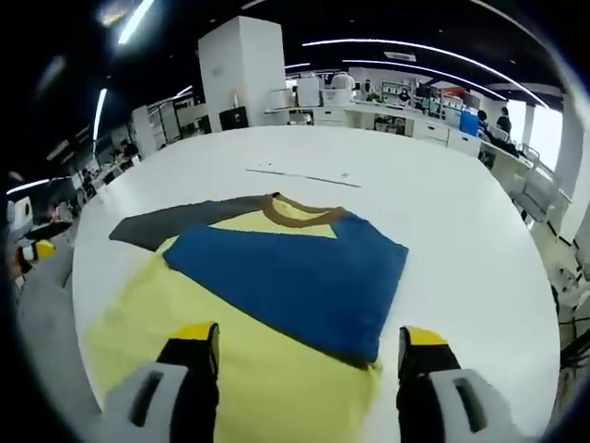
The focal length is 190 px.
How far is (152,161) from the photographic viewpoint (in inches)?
37.71

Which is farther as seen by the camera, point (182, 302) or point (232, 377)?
point (182, 302)

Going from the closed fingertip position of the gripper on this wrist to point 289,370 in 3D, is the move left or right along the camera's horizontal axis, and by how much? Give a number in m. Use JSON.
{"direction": "left", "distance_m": 0.025}

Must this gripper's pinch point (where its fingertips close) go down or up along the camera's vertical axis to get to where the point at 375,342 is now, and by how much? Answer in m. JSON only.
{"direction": "down", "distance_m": 0.035}

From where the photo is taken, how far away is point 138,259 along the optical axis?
24.9cm

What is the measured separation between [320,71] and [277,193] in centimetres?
623.8

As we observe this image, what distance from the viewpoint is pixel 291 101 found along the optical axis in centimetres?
213.8

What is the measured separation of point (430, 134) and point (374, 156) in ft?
5.828

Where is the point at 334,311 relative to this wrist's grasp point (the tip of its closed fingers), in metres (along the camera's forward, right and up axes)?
(0.045, 0.017, -0.015)

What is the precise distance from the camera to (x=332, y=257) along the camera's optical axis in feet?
0.739

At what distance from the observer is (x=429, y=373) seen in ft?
0.171

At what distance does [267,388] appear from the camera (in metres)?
0.125

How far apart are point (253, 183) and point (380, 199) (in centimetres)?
26.9

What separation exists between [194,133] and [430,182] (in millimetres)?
6305

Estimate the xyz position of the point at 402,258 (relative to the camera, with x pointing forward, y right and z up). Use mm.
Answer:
(213, 118, -27)

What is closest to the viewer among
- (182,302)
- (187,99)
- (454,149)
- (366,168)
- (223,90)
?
(182,302)

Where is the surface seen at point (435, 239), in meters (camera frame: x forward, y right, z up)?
(0.239, 0.192, -0.004)

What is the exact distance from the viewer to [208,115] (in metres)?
2.401

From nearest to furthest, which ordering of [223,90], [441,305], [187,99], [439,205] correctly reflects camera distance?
[441,305] → [439,205] → [223,90] → [187,99]

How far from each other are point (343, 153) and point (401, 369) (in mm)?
543

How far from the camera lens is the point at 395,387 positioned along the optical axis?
0.374 feet

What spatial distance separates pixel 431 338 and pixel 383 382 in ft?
0.261

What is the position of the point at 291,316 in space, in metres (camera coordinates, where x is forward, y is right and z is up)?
(0.174, -0.012, -0.075)

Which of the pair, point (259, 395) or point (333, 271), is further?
point (333, 271)

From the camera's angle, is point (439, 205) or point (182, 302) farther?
point (439, 205)

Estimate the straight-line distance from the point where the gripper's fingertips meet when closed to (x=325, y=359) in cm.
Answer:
5.2

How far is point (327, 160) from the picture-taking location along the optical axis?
48.1 cm
